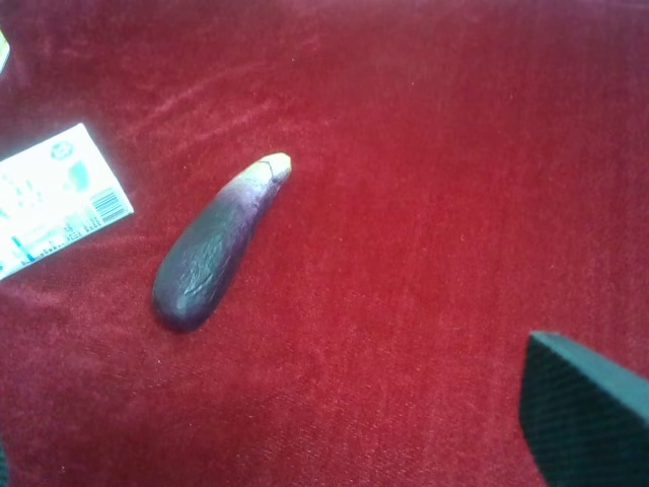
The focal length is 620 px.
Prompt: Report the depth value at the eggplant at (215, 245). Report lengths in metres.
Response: I'd say 0.396 meters.

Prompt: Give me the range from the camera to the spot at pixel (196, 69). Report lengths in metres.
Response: About 0.560 meters from the camera.

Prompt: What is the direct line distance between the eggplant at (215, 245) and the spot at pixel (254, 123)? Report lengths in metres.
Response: I'd say 0.158 meters.

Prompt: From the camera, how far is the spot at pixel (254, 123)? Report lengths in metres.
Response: Its depth is about 0.516 meters.

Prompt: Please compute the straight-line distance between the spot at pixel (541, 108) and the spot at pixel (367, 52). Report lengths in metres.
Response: 0.159 meters or so.

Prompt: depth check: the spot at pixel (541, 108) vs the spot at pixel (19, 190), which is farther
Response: The spot at pixel (541, 108) is farther.

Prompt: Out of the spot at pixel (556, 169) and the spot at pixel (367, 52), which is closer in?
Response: The spot at pixel (556, 169).

